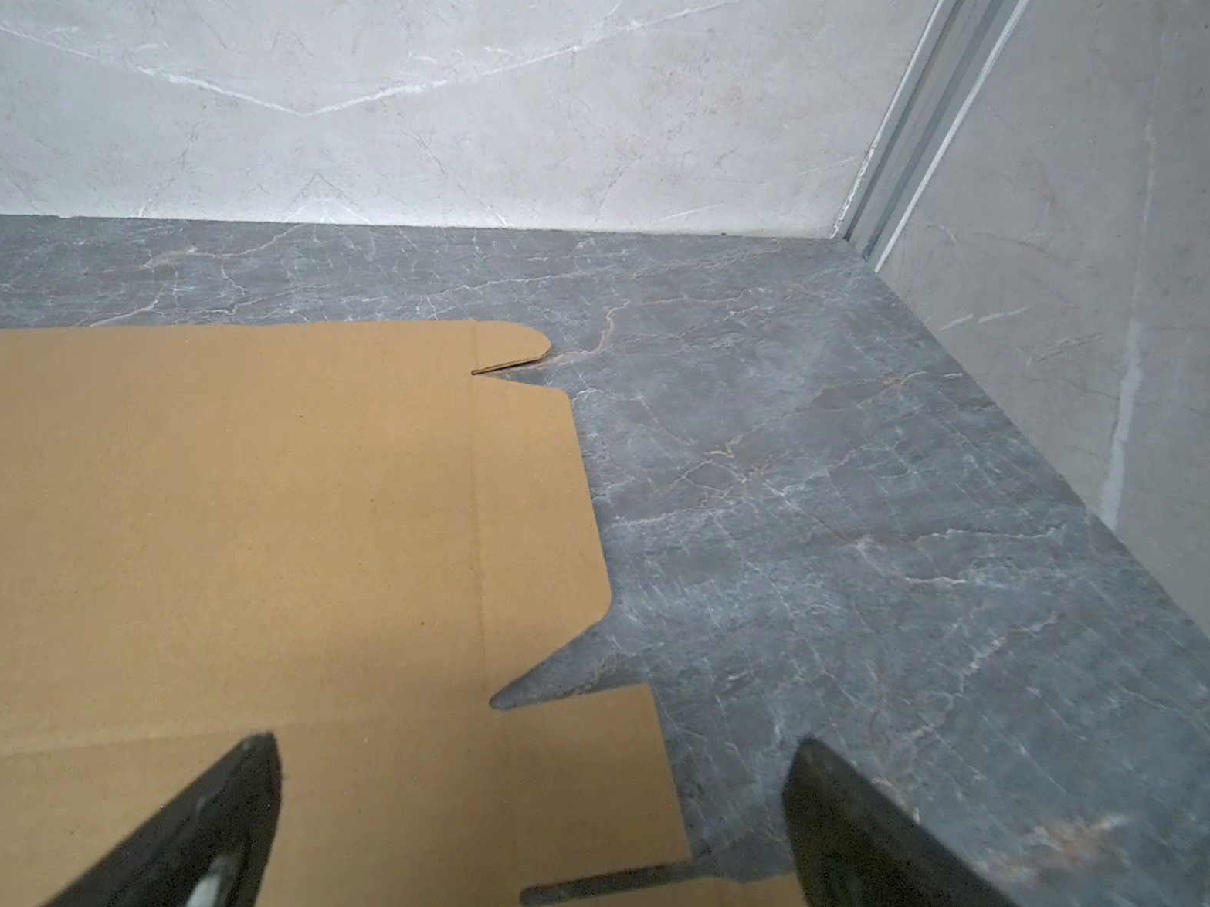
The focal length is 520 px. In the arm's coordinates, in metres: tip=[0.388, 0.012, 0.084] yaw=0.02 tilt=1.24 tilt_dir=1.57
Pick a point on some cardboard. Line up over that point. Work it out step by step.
Cardboard: pixel (188, 561)
Spot straight below the gripper: (527, 849)
Error right in the picture ≈ -0.133 m
Error up in the picture ≈ 0.084 m
Picture right, in the arm's axes = (cos(yaw), sin(yaw)) = (cos(0.02), sin(0.02)) = (1.000, 0.020)
Picture up, in the arm's axes = (-sin(yaw), cos(yaw)) = (-0.020, 1.000)
Move = error right · picture right + error up · picture up = -0.133 · (1.000, 0.020) + 0.084 · (-0.020, 1.000) = (-0.135, 0.081) m
New position = tip + move = (0.388, 0.012) + (-0.135, 0.081) = (0.253, 0.093) m
Distance to move = √((-0.135)² + 0.081²) = 0.157 m
Lined up already (within 0.02 m)? 0.157 ≥ 0.02, so no
